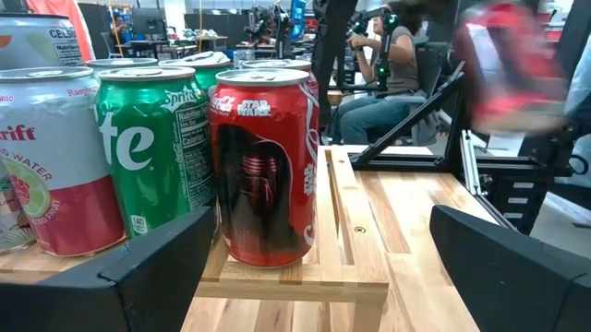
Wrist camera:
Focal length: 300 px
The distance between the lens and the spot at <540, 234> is 2.013 m.
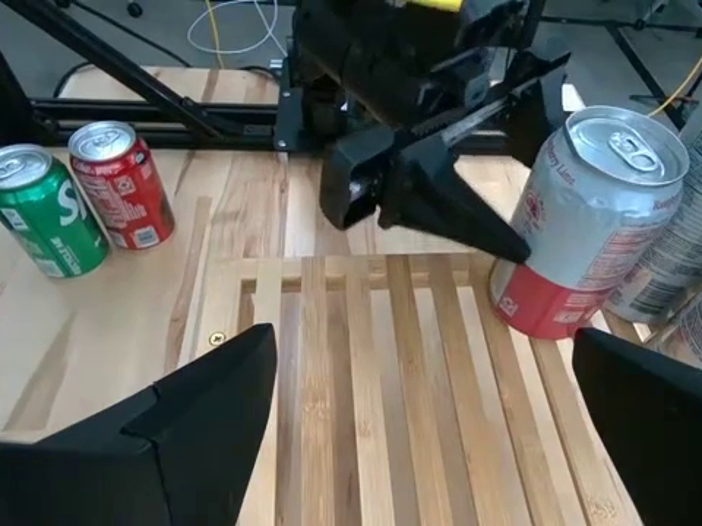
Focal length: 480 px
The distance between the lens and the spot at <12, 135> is 0.598 m.
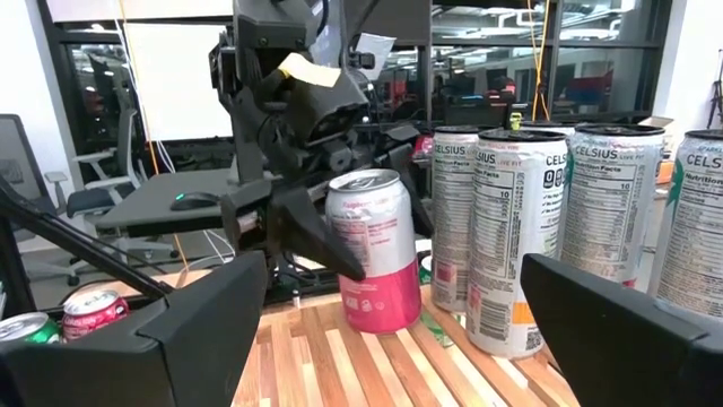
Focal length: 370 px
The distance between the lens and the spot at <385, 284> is 0.266 m.
